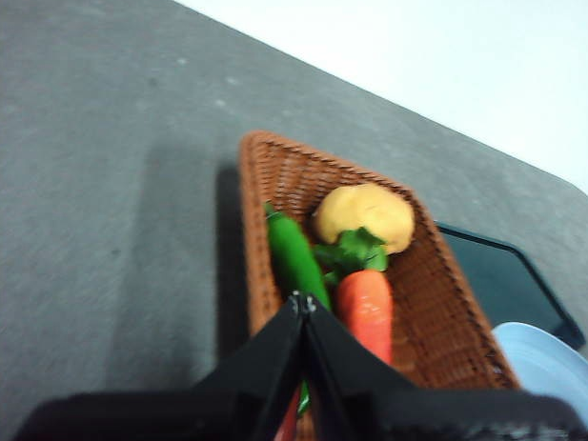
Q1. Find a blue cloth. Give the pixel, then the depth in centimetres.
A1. Not visible.

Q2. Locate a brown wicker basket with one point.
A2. (439, 307)

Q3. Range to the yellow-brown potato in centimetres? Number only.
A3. 35.1

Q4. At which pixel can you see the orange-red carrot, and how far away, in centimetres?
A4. (366, 310), 29.9 centimeters

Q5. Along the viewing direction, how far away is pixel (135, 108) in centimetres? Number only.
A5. 41.8

